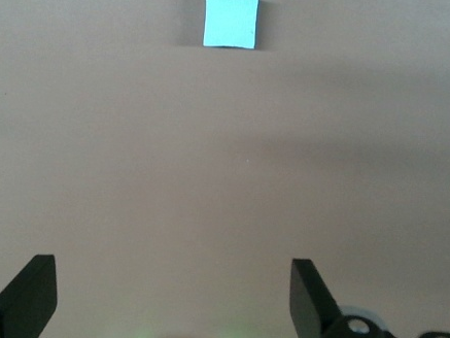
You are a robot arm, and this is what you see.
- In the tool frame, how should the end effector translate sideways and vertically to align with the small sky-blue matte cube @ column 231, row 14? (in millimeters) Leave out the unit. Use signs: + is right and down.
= 46, -167
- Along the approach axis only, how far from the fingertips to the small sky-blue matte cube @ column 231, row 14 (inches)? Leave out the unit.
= 12.0
